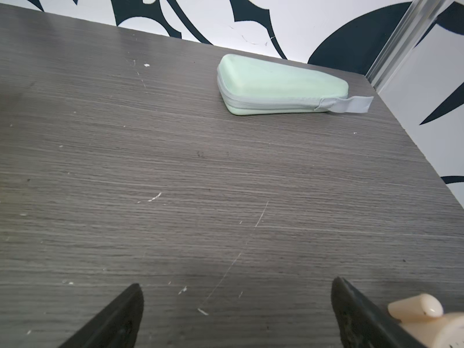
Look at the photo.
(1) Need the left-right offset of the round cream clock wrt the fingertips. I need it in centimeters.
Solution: 12.1 to the right
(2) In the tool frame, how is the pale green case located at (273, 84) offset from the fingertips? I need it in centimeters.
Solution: 4.0 to the right, 7.3 up, 18.4 forward
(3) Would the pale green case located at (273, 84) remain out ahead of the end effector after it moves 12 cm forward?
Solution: Yes
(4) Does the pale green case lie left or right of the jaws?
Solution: right
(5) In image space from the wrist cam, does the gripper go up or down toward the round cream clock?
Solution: down
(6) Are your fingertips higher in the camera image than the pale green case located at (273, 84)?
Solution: No
